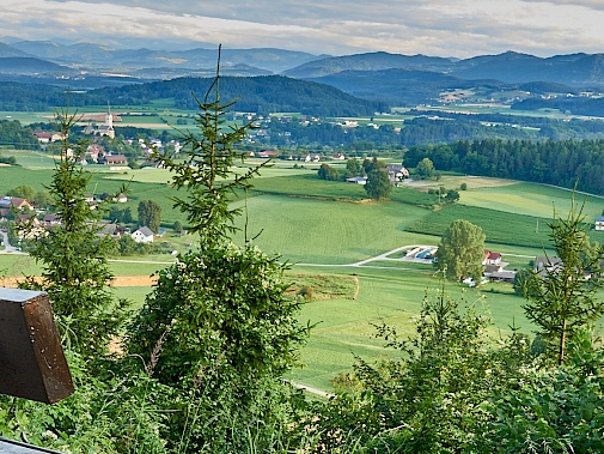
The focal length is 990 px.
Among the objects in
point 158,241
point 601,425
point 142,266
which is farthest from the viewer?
point 142,266

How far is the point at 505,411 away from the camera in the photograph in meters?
6.43

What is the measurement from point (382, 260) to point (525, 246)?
9.16 m

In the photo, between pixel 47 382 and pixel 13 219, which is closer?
pixel 47 382

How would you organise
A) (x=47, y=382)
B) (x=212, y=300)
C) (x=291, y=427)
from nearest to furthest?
1. (x=47, y=382)
2. (x=291, y=427)
3. (x=212, y=300)

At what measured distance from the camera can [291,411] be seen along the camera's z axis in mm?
9143

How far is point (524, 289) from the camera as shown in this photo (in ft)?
49.6

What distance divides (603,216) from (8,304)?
203 ft

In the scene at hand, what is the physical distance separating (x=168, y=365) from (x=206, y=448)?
356cm

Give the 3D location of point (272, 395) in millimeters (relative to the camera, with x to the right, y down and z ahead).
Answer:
(-261, 1511, 8852)

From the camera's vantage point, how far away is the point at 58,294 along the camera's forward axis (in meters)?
13.2

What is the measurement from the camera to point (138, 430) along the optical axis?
19.2ft

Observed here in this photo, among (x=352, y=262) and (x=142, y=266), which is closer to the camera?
(x=142, y=266)

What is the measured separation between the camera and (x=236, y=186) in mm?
11001

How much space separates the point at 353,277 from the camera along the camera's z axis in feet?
129

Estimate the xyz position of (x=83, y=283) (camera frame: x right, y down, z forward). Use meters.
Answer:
(-2.84, 0.77, 13.57)

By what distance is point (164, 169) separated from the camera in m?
11.5

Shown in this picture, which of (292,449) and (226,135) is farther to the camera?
(226,135)

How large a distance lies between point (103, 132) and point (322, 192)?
1505 inches

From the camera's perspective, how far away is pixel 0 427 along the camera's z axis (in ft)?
16.8

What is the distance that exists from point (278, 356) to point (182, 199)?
2117 millimetres

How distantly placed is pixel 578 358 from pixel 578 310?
8666mm

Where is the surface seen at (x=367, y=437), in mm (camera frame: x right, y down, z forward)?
(669, 2156, 9979)
